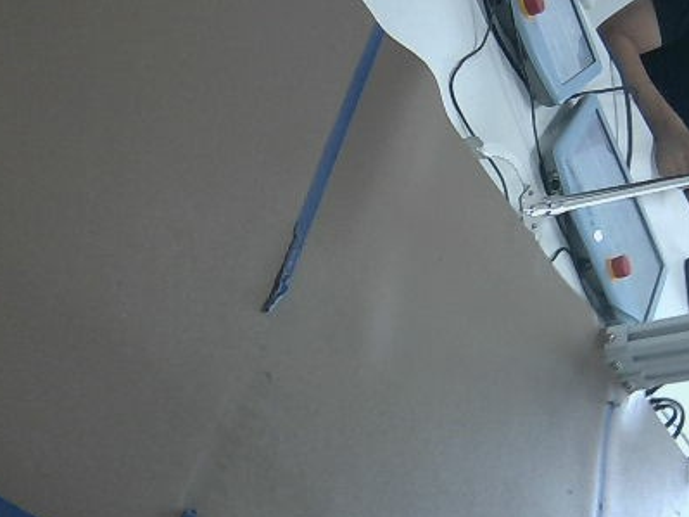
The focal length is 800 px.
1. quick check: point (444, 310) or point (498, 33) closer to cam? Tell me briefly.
point (444, 310)
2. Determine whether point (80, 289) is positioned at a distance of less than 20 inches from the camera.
Yes
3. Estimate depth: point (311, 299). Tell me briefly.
I'd estimate 17.2 inches.
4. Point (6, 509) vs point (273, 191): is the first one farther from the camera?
No
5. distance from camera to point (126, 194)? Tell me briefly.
It's 14.0 inches away.
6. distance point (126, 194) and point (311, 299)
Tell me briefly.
roughly 4.9 inches
